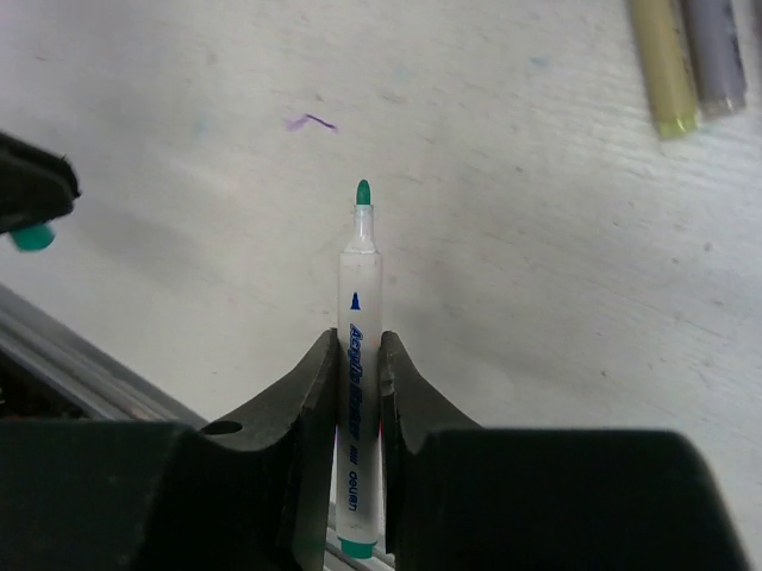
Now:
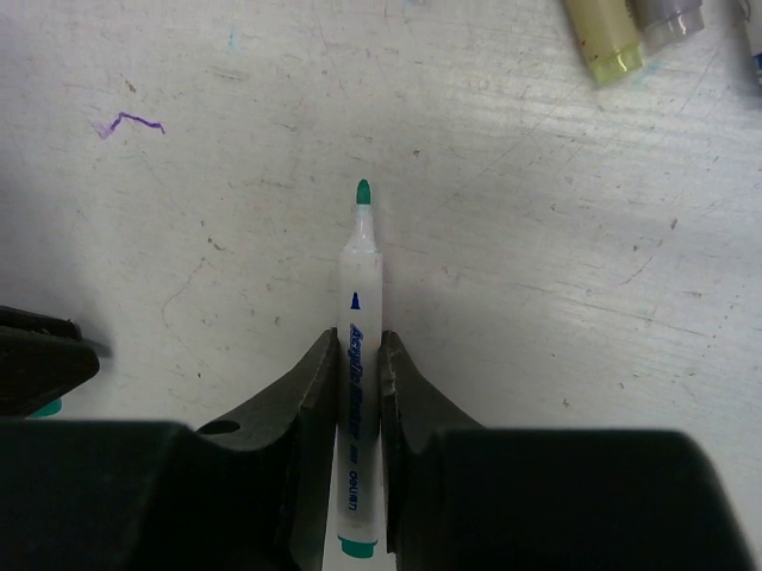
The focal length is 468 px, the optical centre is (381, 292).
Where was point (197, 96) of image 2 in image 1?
[365, 110]
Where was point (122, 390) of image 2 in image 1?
[265, 315]
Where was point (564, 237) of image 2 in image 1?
[621, 246]
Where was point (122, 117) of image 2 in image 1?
[308, 117]
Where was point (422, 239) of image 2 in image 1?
[512, 233]
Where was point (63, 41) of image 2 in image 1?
[279, 61]
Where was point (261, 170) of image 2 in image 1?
[402, 168]
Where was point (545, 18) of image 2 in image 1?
[631, 85]
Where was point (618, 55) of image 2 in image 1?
[678, 119]
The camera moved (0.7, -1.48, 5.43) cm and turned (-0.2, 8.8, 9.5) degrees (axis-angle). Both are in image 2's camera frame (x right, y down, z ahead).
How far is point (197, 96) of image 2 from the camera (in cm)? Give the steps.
Match in image 1: (365, 110)
Lens distortion: small
Corrected for the turn = (365, 110) rotated by (0.2, -8.8, -9.5) degrees = (261, 115)
Parallax in x = 261 − 197 = 64 px
Pixels from centre = 261 − 381 = -120 px
Depth = (focal length × move right − pixels from centre × move ahead) / parallax = (468 × 0.7 − (-120) × 5.43) / 64 = (327.6 − (-651.6)) / 64 = 979.2 / 64 = 15.3 cm
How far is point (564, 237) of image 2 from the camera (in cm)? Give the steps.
Match in image 1: (621, 246)
Lens distortion: small
Corrected for the turn = (621, 246) rotated by (0.2, -8.8, -9.5) degrees = (527, 216)
Parallax in x = 527 − 564 = -37 px
Pixels from centre = 527 − 381 = 146 px
Depth = (focal length × move right − pixels from centre × move ahead) / parallax = (468 × 0.7 − 146 × 5.43) / (-37) = (327.6 − 792.78) / (-37) = -465.18 / (-37) = 12.6 cm
